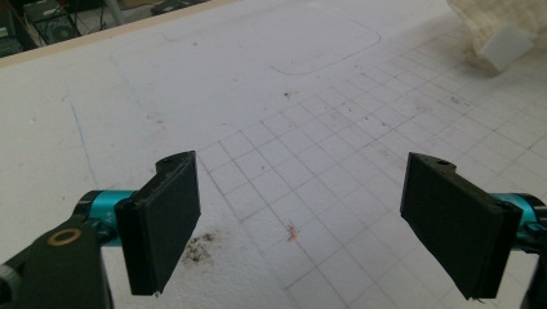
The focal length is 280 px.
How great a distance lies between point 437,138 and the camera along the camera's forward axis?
8.35 inches

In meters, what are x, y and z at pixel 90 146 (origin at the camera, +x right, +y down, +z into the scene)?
(-0.147, -0.007, 0.224)

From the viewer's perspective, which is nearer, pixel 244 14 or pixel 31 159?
pixel 31 159

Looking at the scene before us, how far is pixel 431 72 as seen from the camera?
0.272 metres

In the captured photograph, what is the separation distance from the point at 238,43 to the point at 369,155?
216mm

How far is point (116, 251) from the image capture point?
0.163 meters

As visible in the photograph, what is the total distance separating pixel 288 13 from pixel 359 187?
29.8cm

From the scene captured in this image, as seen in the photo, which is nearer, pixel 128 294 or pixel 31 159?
pixel 128 294

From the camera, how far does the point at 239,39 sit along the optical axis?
339mm

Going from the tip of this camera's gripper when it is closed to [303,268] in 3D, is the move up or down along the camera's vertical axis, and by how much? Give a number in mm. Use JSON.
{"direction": "down", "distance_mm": 54}

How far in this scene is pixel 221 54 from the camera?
31.6 centimetres

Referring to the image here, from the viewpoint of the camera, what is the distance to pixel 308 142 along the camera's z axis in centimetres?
21.6

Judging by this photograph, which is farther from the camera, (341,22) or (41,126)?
(341,22)

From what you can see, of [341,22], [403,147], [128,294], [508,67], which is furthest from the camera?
[341,22]

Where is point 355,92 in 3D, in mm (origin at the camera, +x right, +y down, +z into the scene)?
(75, -57, 256)

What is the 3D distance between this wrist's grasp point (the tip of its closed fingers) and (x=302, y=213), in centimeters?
6.8

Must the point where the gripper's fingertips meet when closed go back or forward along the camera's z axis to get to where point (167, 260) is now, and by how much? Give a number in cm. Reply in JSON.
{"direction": "back", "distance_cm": 3.7}

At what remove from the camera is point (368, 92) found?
0.255 meters

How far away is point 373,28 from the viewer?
34.1cm

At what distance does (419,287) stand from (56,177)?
248 millimetres

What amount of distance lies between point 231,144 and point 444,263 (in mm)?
165

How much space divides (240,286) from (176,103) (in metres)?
0.177

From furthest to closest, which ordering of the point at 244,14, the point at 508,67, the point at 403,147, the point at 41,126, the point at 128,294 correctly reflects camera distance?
the point at 244,14 → the point at 508,67 → the point at 41,126 → the point at 403,147 → the point at 128,294

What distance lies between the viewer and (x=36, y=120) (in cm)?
25.1

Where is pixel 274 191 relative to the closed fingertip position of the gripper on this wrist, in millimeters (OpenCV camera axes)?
(-9, 17, 73)

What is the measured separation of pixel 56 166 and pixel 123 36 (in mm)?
226

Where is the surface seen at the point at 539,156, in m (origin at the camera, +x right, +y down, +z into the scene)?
(0.188, 0.001, 0.196)
